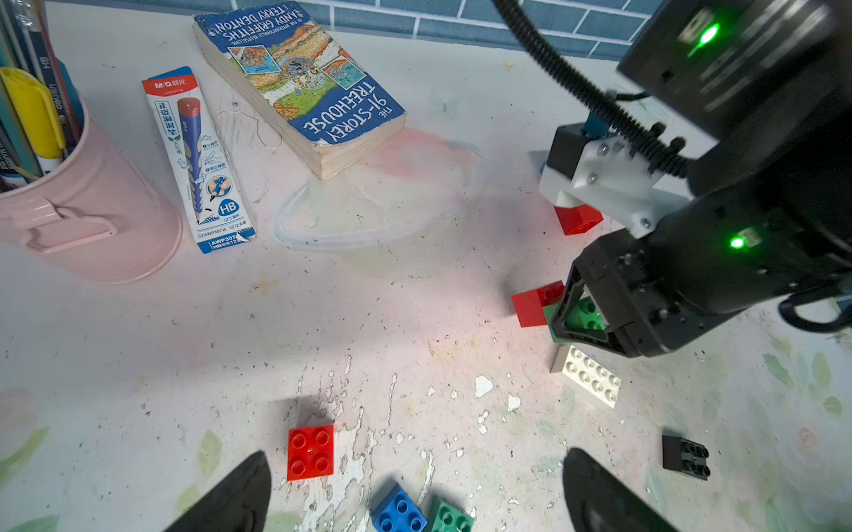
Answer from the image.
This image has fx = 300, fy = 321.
the red lego brick at pixel (312, 440) separation from fingertips	15.5 cm
